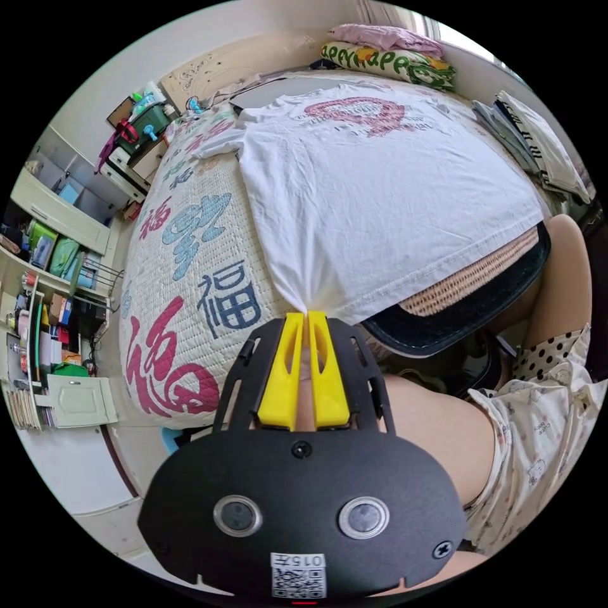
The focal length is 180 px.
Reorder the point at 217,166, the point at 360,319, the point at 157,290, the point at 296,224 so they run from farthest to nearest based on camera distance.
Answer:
the point at 217,166
the point at 157,290
the point at 296,224
the point at 360,319

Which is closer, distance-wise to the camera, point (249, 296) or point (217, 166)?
point (249, 296)

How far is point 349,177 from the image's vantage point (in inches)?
9.10

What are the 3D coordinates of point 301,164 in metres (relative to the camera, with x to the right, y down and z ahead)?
(-0.010, -0.266, 0.260)

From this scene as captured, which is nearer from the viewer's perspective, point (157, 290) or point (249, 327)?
point (249, 327)

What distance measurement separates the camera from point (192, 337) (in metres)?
0.23

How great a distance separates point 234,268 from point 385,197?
0.25 m

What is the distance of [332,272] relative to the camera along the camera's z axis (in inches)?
8.18

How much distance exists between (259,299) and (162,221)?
40.9cm

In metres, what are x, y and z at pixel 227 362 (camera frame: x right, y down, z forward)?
(-0.111, 0.073, 0.228)

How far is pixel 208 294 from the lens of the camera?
0.794 feet

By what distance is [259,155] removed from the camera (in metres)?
0.30

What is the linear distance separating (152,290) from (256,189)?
0.28 metres

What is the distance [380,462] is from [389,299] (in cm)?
18.1

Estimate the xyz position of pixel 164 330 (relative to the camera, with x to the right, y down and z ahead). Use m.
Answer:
(-0.238, 0.033, 0.241)

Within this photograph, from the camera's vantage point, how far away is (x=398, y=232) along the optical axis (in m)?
0.20

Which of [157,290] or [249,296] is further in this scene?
[157,290]

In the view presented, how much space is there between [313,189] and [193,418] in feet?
1.50

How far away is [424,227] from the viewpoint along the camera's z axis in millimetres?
193

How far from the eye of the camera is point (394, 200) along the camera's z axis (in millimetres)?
208

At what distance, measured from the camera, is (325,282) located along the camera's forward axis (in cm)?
20.8

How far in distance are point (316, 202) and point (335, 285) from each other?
0.13 meters

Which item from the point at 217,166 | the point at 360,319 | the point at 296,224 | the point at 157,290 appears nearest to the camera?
the point at 360,319
